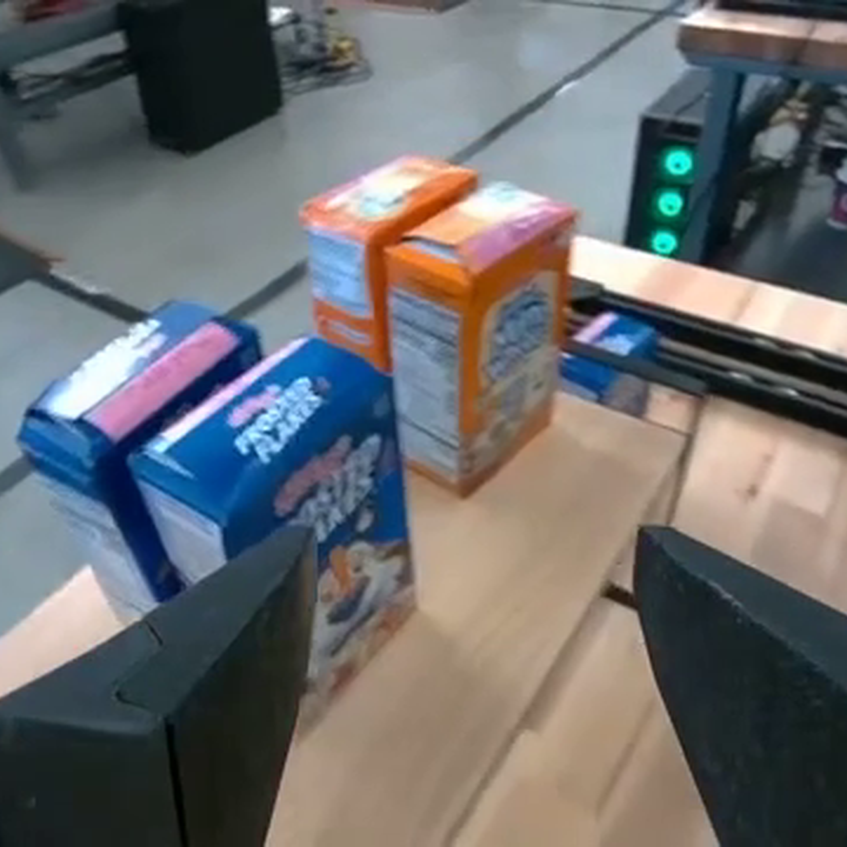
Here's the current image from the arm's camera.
1. Distance from camera: which is greater, the orange box at (476, 302) or the blue box at (184, 351)?
a. the blue box
b. the orange box
b
2. I'm curious how long the orange box at (476, 302) is.
a. 134 mm
b. 264 mm
a
